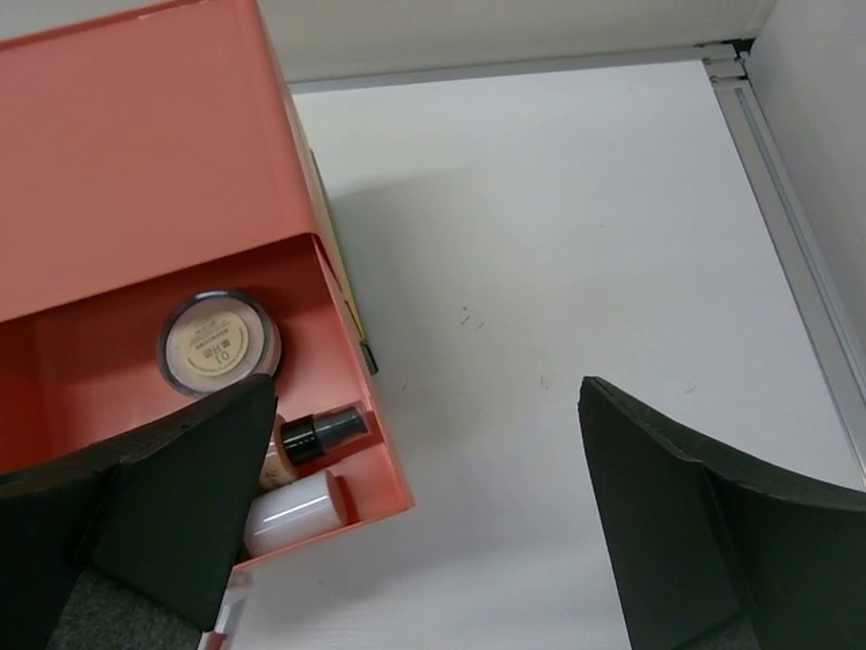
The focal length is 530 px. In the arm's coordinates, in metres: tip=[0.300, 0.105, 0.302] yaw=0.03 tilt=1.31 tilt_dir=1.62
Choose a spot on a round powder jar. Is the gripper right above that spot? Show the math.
Round powder jar: pixel (218, 339)
Going straight down, the gripper lands at: (468, 505)
Gap right in the image ~ -0.126 m
Gap up in the image ~ 0.067 m
Image right, in the arm's axes = (cos(yaw), sin(yaw)) = (cos(0.03), sin(0.03)) = (1.000, 0.030)
Image up, in the arm's axes = (-sin(yaw), cos(yaw)) = (-0.030, 1.000)
Move = gap right * image right + gap up * image up = -0.126 * (1.000, 0.030) + 0.067 * (-0.030, 1.000) = (-0.128, 0.063) m
Target = tip + move = (0.300, 0.105) + (-0.128, 0.063) = (0.172, 0.168) m
Length of the move = sqrt((-0.128)**2 + 0.063**2) = 0.143 m
Lined up (within 0.02 m)? 0.143 >= 0.02, so no
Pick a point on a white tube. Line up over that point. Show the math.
White tube: pixel (302, 511)
Going straight down, the gripper lands at: (468, 505)
Gap right in the image ~ -0.072 m
Gap up in the image ~ -0.020 m
Image right, in the arm's axes = (cos(yaw), sin(yaw)) = (cos(0.03), sin(0.03)) = (1.000, 0.030)
Image up, in the arm's axes = (-sin(yaw), cos(yaw)) = (-0.030, 1.000)
Move = gap right * image right + gap up * image up = -0.072 * (1.000, 0.030) + (-0.020) * (-0.030, 1.000) = (-0.071, -0.022) m
Target = tip + move = (0.300, 0.105) + (-0.071, -0.022) = (0.229, 0.083) m
Length of the move = sqrt((-0.071)**2 + (-0.022)**2) = 0.074 m
Lined up to begin with (within 0.02 m)? 0.074 >= 0.02, so no
